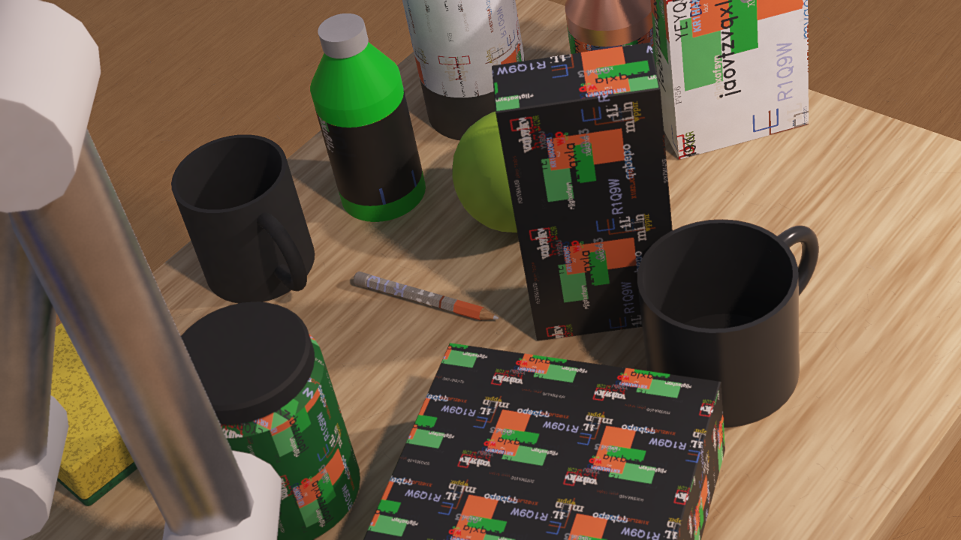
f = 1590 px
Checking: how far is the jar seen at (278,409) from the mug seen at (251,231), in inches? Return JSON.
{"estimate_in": 8.0}

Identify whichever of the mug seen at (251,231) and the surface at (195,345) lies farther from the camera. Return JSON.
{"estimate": "mug seen at (251,231)"}

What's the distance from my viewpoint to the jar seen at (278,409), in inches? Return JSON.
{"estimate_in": 32.7}

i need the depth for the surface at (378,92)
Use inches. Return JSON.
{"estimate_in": 40.1}

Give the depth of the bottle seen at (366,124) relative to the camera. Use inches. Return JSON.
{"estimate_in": 40.4}

